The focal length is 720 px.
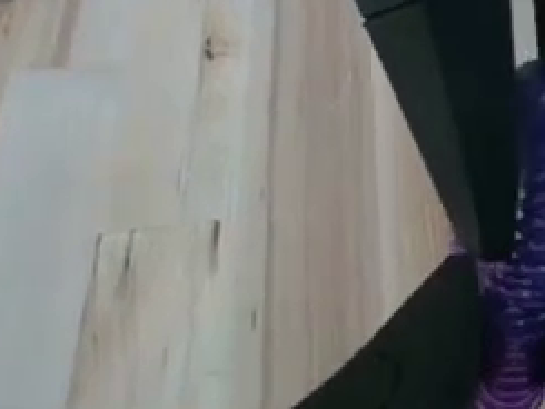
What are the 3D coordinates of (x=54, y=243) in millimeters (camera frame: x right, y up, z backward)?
(-64, -11, -243)

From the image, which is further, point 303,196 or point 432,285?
point 303,196

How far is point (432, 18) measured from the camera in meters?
0.078

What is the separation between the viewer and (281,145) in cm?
23.8

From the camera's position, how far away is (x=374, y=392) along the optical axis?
6.6 cm

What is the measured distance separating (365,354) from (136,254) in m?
0.166

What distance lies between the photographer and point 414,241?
0.208 meters

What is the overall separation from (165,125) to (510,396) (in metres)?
0.182

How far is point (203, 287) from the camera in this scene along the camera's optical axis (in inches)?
8.69

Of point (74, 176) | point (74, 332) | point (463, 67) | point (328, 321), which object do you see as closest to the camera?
point (463, 67)

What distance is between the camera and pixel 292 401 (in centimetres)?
19.7

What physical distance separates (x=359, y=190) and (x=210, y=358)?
64 mm

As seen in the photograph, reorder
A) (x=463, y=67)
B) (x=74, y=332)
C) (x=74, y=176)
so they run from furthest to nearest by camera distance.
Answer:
(x=74, y=176) > (x=74, y=332) > (x=463, y=67)

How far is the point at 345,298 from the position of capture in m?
0.206

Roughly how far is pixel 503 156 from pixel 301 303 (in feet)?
0.433

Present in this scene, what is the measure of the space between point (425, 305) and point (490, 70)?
0.029 metres

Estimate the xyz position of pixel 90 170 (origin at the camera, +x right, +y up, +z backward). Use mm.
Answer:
(-57, 12, -254)

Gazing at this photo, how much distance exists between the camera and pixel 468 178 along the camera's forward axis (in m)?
0.084

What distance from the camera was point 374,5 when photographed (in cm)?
8.7

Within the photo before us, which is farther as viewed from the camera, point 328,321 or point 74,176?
point 74,176

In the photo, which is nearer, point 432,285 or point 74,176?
point 432,285

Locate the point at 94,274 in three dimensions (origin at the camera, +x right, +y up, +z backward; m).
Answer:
(-0.051, -0.020, -0.233)

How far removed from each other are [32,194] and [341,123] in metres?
0.101
